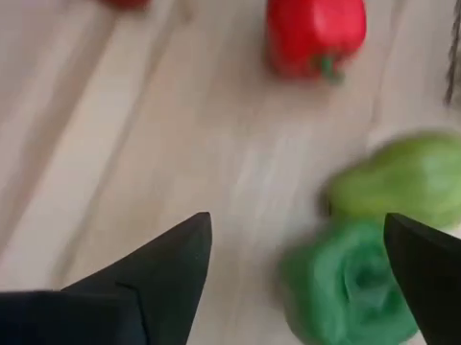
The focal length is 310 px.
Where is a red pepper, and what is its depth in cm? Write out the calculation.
Position in the image: (316, 30)
Opposite edges: (268, 40), (363, 40)
Span in the image = 363 - 268 = 95 px
Physical span: about 6.8 cm
Distance = focal length * physical span / span in the image = 310 * 6.8 / 95 = 22.2 cm
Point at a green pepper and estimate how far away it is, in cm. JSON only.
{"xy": [416, 181], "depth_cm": 19.6}
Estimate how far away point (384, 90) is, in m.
0.273
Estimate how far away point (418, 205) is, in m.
0.195
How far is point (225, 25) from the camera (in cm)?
27.9
